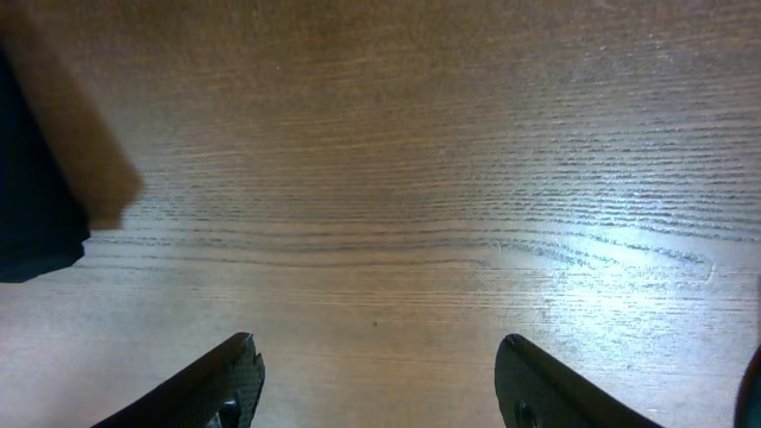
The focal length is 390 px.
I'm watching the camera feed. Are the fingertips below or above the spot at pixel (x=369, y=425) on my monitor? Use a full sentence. The fingertips appear above the spot at pixel (x=369, y=425) in the picture.
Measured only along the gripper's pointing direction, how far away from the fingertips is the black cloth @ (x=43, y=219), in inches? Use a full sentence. Depth-wise, along the approach, the black cloth @ (x=43, y=219) lies in front of the fingers by 4.6 inches.
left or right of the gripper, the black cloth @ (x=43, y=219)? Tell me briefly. Measured against the claw, the black cloth @ (x=43, y=219) lies left.
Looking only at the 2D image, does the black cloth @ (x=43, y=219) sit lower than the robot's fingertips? No.
